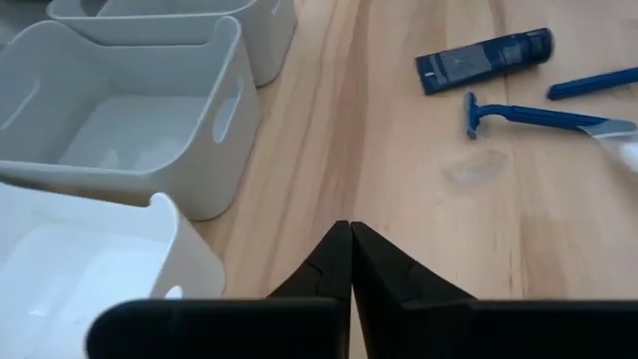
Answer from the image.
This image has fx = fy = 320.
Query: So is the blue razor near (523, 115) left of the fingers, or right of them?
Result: right
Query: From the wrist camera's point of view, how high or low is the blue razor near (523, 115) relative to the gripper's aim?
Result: up: 2.1 cm
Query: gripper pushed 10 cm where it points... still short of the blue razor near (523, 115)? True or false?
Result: true
